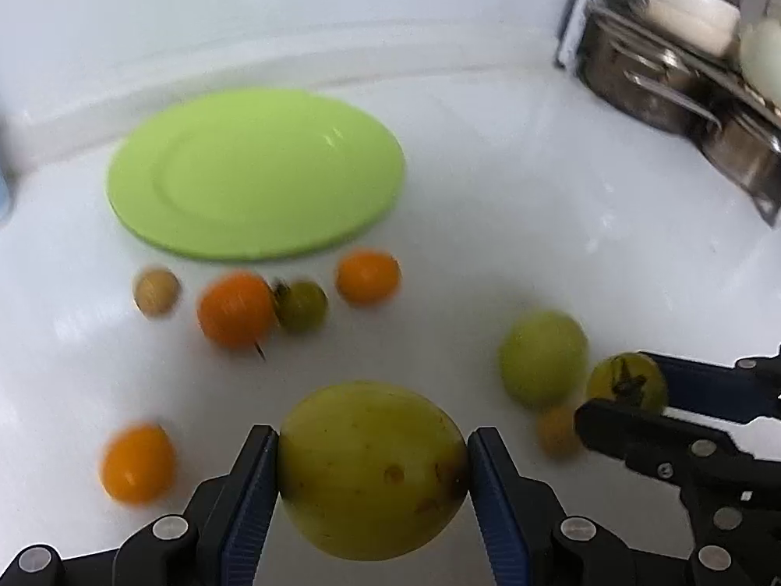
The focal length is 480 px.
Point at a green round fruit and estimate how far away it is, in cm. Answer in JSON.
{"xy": [545, 347], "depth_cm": 22.7}
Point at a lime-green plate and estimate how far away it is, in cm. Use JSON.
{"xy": [242, 175], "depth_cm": 34.4}
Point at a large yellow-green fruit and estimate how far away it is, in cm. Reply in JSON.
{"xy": [372, 460], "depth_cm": 10.4}
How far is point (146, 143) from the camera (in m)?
0.338
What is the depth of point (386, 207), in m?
0.312
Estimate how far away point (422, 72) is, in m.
0.523
